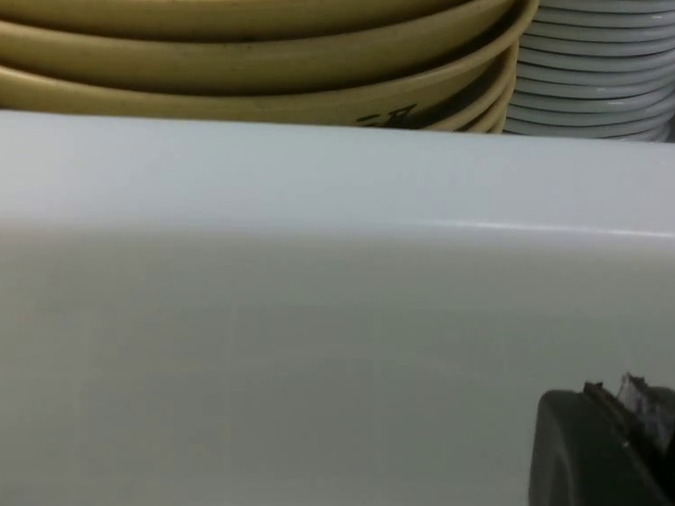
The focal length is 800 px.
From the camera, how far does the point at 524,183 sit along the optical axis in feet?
0.469

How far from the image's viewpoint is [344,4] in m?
0.184

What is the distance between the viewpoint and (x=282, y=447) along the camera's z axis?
19.7 centimetres

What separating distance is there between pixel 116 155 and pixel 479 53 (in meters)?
0.120

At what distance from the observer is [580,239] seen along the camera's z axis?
0.448 ft

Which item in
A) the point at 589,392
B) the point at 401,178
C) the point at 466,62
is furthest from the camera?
the point at 466,62

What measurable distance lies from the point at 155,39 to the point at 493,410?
4.43 inches

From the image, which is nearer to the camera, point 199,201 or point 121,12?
point 199,201

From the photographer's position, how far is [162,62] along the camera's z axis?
0.183m

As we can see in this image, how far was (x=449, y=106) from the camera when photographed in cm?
23.5

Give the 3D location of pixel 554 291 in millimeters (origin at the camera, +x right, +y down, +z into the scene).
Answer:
(38, 7, 144)

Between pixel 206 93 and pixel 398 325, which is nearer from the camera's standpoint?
pixel 398 325

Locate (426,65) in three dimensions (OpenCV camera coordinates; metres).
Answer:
(0.024, -0.050, 0.216)

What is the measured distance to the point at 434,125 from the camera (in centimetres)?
23.1

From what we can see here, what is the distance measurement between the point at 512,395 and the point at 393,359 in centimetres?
3.1

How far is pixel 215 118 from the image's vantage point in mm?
194

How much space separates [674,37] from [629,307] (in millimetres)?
220

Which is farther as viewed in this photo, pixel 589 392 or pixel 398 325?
pixel 398 325

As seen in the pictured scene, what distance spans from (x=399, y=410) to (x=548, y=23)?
0.651ft

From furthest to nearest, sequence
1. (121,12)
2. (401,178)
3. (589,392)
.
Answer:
1. (121,12)
2. (401,178)
3. (589,392)

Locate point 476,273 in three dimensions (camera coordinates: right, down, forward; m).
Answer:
(0.024, 0.004, 0.140)

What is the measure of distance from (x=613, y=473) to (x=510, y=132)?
27.5 centimetres

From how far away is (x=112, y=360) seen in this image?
0.530 ft
